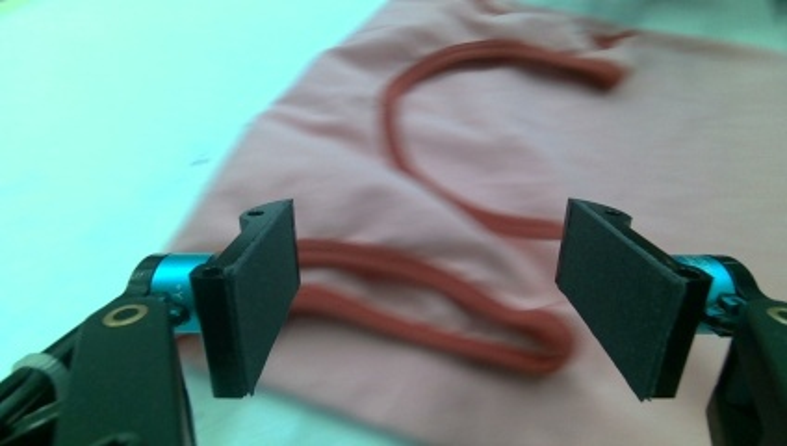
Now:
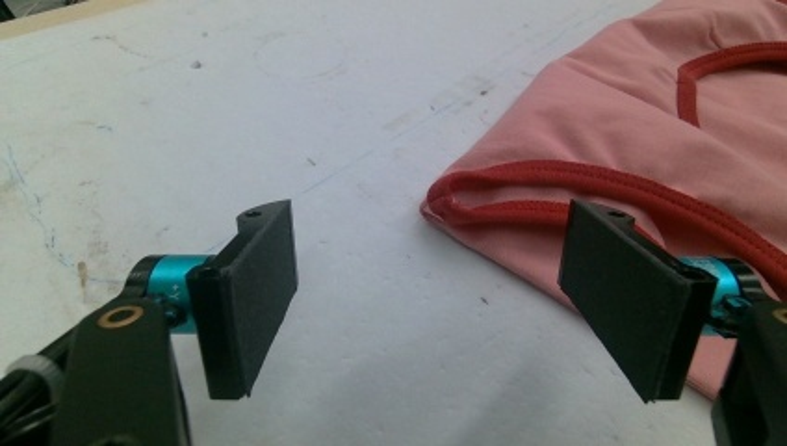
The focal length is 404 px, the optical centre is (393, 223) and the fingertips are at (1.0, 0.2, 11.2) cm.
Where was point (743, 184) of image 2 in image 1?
[408, 218]
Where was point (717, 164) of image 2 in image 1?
[385, 204]
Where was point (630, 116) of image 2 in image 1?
[313, 172]
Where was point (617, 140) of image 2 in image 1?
[298, 204]
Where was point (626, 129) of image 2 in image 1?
[308, 189]
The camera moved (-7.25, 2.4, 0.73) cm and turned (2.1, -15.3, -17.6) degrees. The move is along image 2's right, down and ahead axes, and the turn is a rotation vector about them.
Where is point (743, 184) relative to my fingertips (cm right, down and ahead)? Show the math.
In image 1: (408, 218)
Lens distortion: small
With the camera's turn undone = (408, 218) rotated by (-2.1, 15.3, 17.6) degrees = (517, 255)
Parallax in x = 517 - 743 = -226 px
Pixels from centre = 517 - 393 = 124 px
Depth = (focal length * move right - pixels from centre * move ahead) / parallax = (404 * (-7.25) - 124 * 0.73) / (-226) = (-2929 - 90.52) / (-226) = -3019.52 / (-226) = 13.4 cm
Right of the camera = (x - centre x) * depth / focal length = (743 - 393) * 13.4 / 404 = 11.6 cm
Down from the camera = (y - centre y) * depth / focal length = (184 - 223) * 13.4 / 404 = -1.3 cm
Offset = (right, down, depth) - fingertips = (11.6, -1.3, 13.4) - (1.0, 0.2, 11.2) = (10.6, -1.5, 2.2) cm
Would closing now pinch that exact spot? no
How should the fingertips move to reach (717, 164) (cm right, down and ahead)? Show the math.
In image 1: (385, 204)
Lens distortion: small
With the camera's turn undone = (385, 204) rotated by (-2.1, 15.3, 17.6) degrees = (497, 234)
Parallax in x = 497 - 717 = -220 px
Pixels from centre = 497 - 393 = 104 px
Depth = (focal length * move right - pixels from centre * move ahead) / parallax = (404 * (-7.25) - 104 * 0.73) / (-220) = (-2929 - 75.92) / (-220) = -3004.92 / (-220) = 13.7 cm
Right of the camera = (x - centre x) * depth / focal length = (717 - 393) * 13.7 / 404 = 11.0 cm
Down from the camera = (y - centre y) * depth / focal length = (164 - 223) * 13.7 / 404 = -2.0 cm
Offset = (right, down, depth) - fingertips = (11.0, -2.0, 13.7) - (1.0, 0.2, 11.2) = (10.0, -2.2, 2.5) cm
Would closing now pinch that exact spot? no
